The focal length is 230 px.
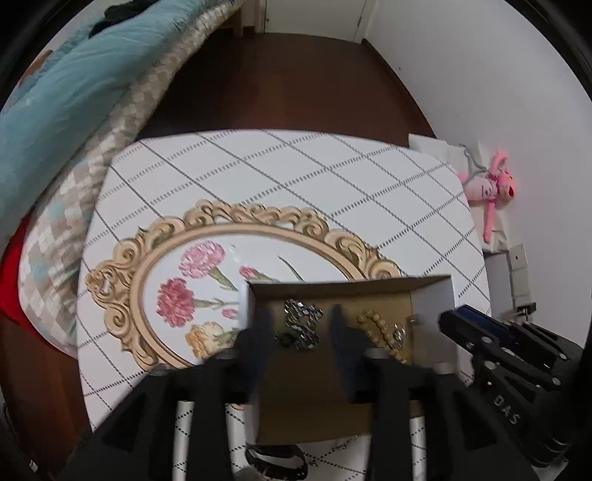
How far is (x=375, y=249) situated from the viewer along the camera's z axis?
0.804 feet

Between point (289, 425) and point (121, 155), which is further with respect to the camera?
point (121, 155)

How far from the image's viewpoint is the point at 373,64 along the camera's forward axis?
1222mm

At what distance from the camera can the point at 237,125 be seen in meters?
0.837

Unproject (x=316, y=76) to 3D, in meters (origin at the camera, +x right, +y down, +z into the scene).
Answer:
(0.110, -1.021, 1.035)

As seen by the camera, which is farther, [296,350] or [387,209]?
[387,209]

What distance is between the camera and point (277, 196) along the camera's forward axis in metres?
0.249

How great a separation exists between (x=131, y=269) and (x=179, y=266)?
0.063m

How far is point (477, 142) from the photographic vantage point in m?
0.614

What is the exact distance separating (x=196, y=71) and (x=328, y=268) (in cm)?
146.3

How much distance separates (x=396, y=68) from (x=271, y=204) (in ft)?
5.208

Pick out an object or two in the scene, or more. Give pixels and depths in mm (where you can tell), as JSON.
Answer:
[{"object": "silver chain", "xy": [302, 326]}, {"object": "open cardboard box", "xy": [347, 286]}, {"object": "patterned table", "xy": [296, 177], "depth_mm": 259}, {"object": "wooden bead bracelet", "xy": [377, 329]}, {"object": "black band", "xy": [278, 459]}]

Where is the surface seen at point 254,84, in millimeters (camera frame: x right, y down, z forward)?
(-225, -877, 944)

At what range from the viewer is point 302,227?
24.1cm

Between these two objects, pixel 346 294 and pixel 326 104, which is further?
pixel 326 104

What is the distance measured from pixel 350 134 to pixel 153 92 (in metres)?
0.819

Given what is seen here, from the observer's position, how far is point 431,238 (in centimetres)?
26.1

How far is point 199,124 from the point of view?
0.818 m
